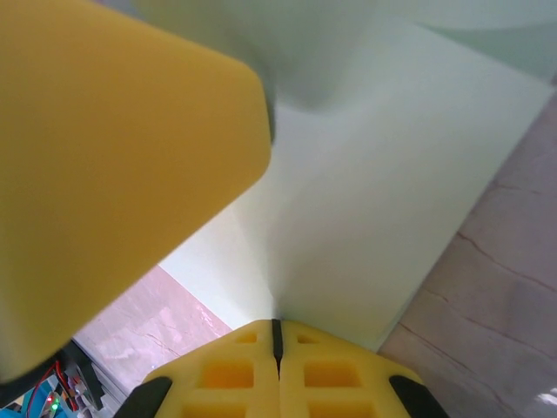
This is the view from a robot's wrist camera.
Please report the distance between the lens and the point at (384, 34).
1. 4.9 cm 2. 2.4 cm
1. 4.9 cm
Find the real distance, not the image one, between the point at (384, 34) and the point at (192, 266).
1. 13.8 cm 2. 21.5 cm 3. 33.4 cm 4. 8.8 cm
4. 8.8 cm
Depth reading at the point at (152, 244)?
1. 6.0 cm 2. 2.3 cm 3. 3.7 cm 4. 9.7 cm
3. 3.7 cm
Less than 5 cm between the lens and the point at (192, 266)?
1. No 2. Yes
1. No
